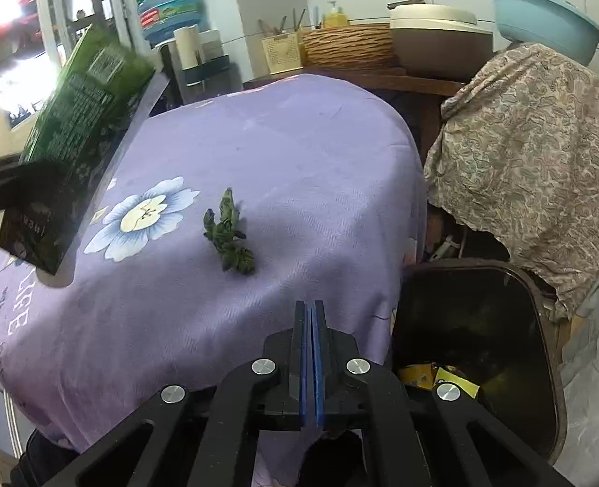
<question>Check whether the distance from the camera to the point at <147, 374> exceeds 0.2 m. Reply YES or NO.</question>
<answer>NO</answer>
